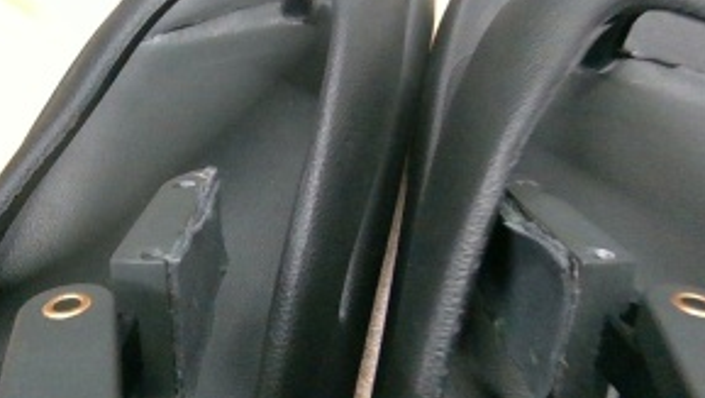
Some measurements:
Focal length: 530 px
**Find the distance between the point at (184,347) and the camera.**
I'd say 73 mm.

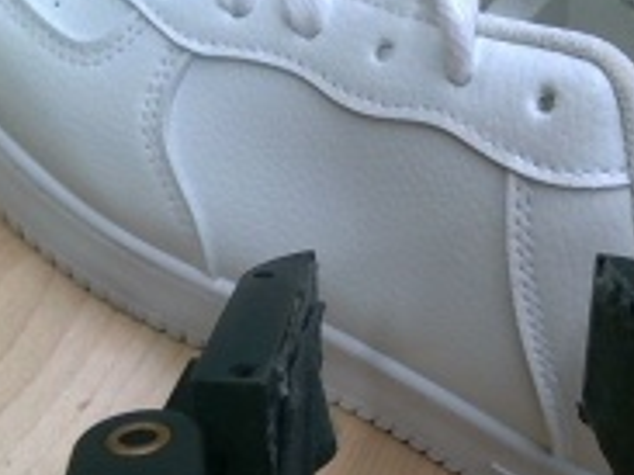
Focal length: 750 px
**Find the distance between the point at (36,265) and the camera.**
I'd say 192 mm.

